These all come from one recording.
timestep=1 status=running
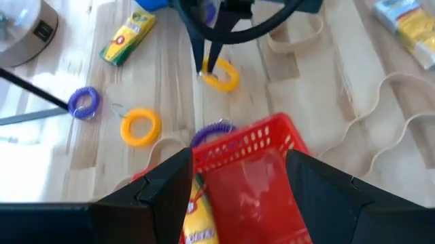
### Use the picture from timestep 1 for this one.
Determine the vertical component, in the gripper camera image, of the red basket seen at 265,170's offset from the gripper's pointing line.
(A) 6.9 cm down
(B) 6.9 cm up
(A) 6.9 cm down

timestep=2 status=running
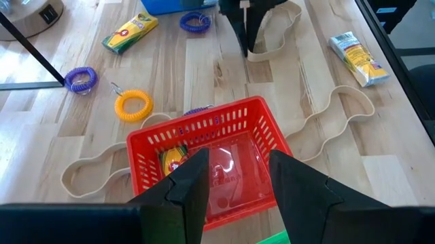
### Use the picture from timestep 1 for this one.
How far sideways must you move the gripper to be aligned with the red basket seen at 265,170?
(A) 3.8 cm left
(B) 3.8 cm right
(B) 3.8 cm right

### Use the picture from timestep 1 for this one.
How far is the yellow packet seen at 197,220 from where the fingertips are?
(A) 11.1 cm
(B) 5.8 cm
(A) 11.1 cm

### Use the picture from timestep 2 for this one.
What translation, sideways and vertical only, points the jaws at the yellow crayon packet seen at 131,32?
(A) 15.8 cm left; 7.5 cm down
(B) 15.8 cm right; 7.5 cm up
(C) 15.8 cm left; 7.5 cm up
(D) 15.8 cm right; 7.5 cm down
(C) 15.8 cm left; 7.5 cm up

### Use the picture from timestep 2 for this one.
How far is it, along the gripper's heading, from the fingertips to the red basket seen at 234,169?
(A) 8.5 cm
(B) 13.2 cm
(B) 13.2 cm

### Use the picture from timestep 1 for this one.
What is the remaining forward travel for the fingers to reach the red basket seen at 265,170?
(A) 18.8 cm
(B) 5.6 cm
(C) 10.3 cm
(C) 10.3 cm

